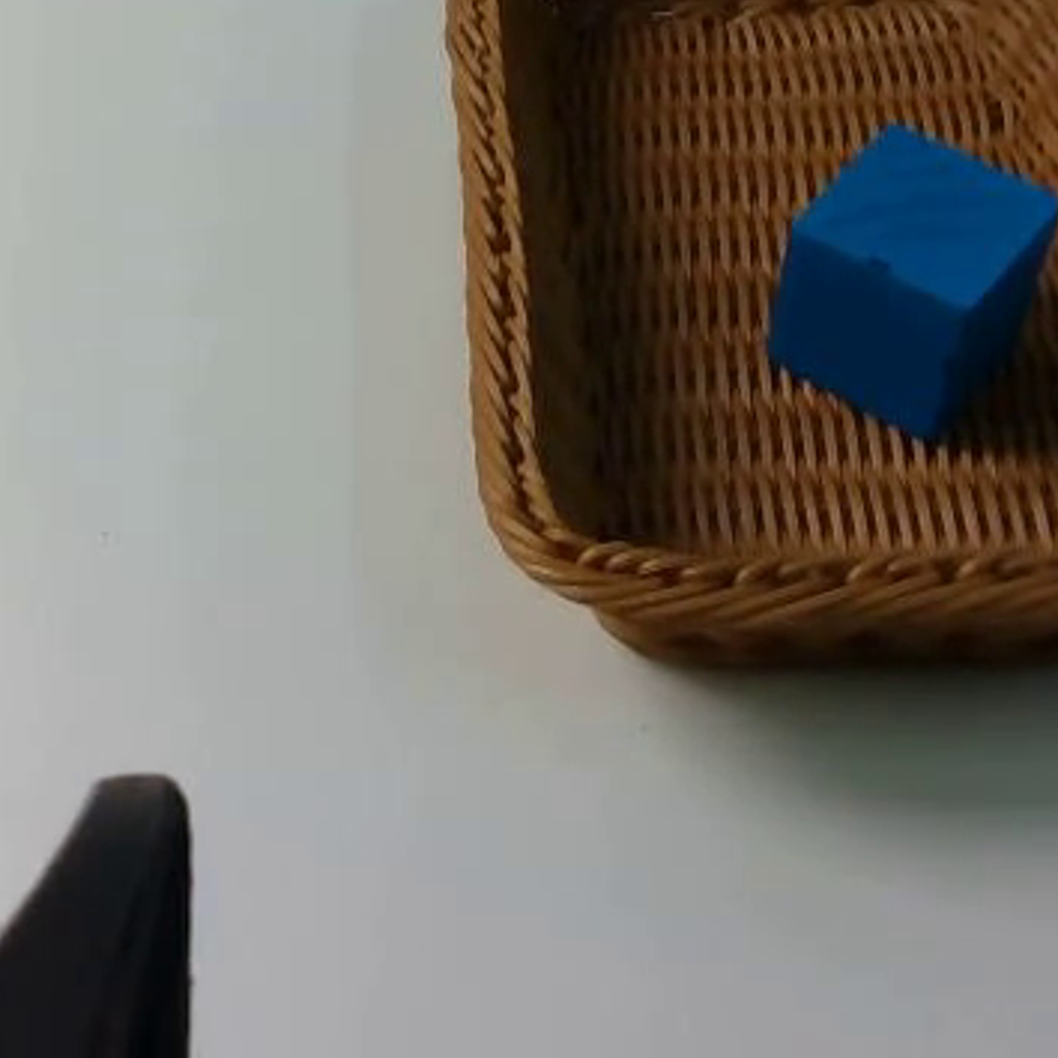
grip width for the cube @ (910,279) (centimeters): 6.7
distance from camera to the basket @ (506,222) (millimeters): 483
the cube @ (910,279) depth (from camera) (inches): 18.1
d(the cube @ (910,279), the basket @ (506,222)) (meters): 0.101
